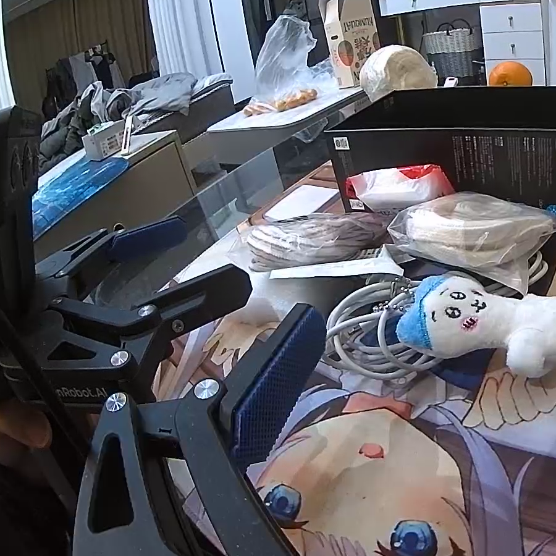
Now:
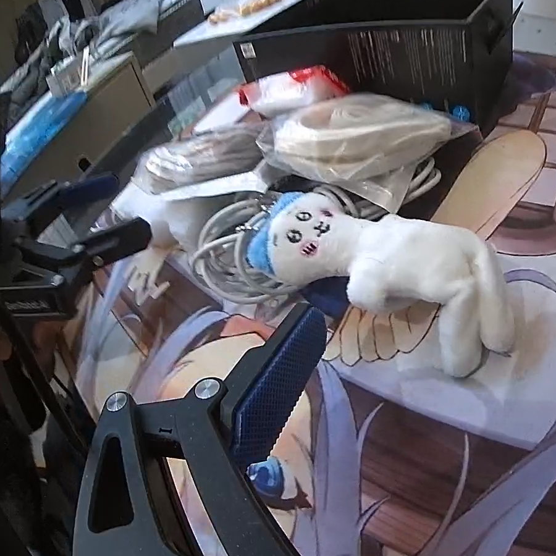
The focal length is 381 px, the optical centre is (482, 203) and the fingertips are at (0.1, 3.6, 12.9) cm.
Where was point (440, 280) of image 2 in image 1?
out of view
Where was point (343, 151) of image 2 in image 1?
[485, 239]
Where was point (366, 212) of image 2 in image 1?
[498, 294]
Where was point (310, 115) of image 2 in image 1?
[439, 207]
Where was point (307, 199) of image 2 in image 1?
[454, 281]
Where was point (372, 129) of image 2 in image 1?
[504, 222]
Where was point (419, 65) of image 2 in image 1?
[519, 168]
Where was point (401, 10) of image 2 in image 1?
[485, 117]
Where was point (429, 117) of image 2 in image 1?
[534, 213]
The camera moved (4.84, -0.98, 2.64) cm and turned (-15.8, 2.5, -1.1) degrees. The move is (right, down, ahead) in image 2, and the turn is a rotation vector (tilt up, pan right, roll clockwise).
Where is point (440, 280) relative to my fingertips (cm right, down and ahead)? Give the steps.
Same point in image 1: out of view, so can't triangulate
Depth by eye: about 11.8 cm
Right of the camera = (x - centre x) * depth / focal length = (440 - 482) * 11.8 / 381 = -1.3 cm
Down from the camera = (y - centre y) * depth / focal length = (280 - 203) * 11.8 / 381 = 2.4 cm
Offset = (right, down, depth) - fingertips = (-1.3, 2.4, 11.8) - (0.1, 3.6, 12.9) = (-1.4, -1.2, -1.1) cm
Between the fingers? maybe
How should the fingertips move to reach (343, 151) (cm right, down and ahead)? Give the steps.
Same point in image 1: (485, 239)
Lens distortion: small
Without the rotation = (485, 239) rotated by (15.8, -2.5, 1.1) degrees = (469, 133)
Parallax in x = 469 - 343 = 126 px
Pixels from centre = 469 - 482 = -13 px
Depth = (focal length * move right - pixels from centre * move ahead) / parallax = (381 * 4.84 - (-13) * 2.64) / 126 = (1844.04 - (-34.32)) / 126 = 1878.36 / 126 = 14.9 cm
Right of the camera: about -5.7 cm
Down from the camera: about -2.1 cm
Offset = (right, down, depth) - fingertips = (-5.7, -2.1, 14.9) - (0.1, 3.6, 12.9) = (-5.8, -5.7, 2.0) cm
Between the fingers? no
